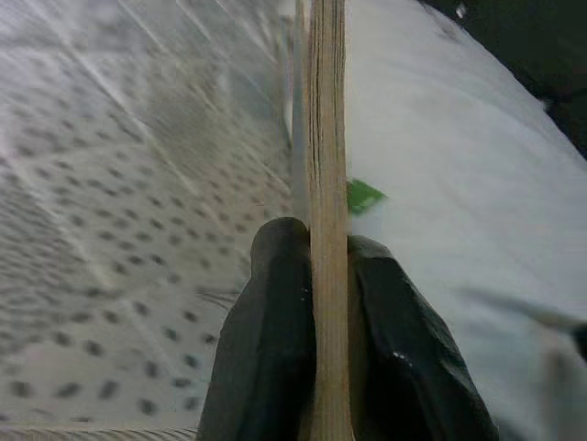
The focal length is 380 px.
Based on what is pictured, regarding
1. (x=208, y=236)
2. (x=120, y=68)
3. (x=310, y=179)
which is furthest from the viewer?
(x=120, y=68)

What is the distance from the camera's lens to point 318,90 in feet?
0.284

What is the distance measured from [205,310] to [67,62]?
226 mm

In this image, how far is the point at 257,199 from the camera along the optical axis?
0.325 metres

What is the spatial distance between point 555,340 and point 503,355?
0.103 feet

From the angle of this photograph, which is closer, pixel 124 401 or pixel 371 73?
pixel 124 401

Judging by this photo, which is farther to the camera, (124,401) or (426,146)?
(426,146)

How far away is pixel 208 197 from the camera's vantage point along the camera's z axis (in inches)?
11.53

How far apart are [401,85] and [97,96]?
243mm

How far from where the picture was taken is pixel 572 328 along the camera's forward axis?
209 millimetres

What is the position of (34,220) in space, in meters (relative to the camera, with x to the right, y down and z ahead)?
(-0.142, 0.000, 0.203)

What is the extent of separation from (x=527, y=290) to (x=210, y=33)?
0.443 metres

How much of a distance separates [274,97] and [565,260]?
350 mm

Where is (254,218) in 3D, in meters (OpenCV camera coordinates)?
(-0.034, -0.001, 0.308)

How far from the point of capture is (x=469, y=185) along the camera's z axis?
0.813ft

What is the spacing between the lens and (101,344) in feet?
0.608

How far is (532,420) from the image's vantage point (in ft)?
0.685

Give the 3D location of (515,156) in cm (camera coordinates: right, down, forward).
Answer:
(16.0, -4.6, 27.2)

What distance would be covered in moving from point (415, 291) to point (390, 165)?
0.203 metres

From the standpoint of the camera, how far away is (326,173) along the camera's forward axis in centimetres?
8.0

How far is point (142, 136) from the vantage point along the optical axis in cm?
29.0

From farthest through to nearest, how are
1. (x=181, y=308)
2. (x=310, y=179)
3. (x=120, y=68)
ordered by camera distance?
1. (x=120, y=68)
2. (x=181, y=308)
3. (x=310, y=179)

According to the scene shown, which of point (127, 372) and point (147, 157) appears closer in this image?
point (127, 372)
